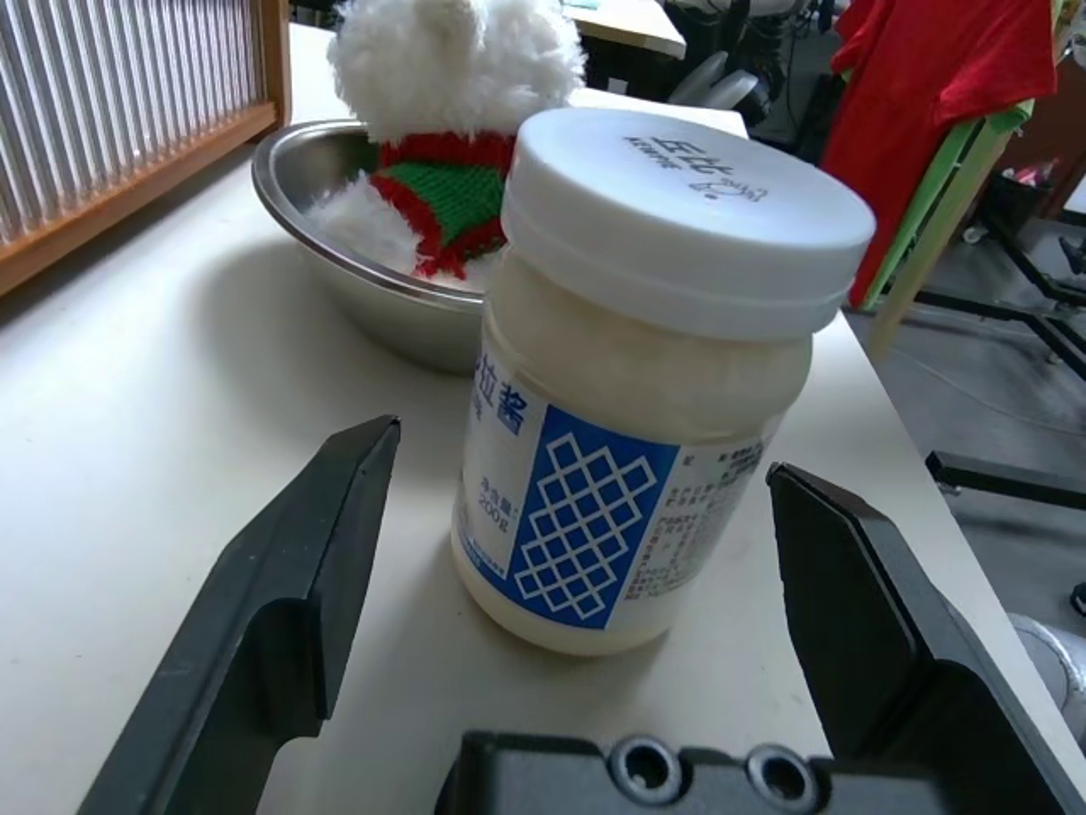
(1) Viewing this image upside down (turned, not mirrored), which side of the white bottle @ (681, 255) is the toy on, right or left?
Solution: right
(2) Going to the white bottle @ (681, 255) after the toy, would the gripper head left or right?
Solution: right
